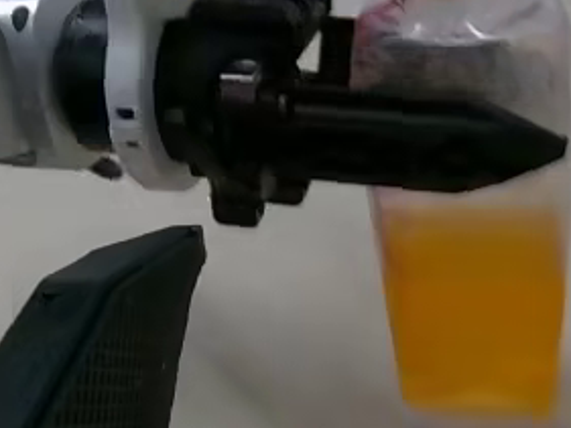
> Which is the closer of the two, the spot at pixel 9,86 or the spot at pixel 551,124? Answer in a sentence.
The spot at pixel 551,124 is in front.
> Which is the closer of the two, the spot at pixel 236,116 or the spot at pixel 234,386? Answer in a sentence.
The spot at pixel 236,116 is in front.
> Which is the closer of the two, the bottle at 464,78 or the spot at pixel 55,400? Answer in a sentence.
The spot at pixel 55,400 is in front.
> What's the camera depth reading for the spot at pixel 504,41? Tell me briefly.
Close to 20 centimetres.
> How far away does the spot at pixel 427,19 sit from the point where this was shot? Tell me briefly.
21 centimetres.
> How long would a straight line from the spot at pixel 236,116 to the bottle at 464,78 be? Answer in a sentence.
That's roughly 6 centimetres.
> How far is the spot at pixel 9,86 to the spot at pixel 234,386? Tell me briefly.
Roughly 15 centimetres in a straight line.
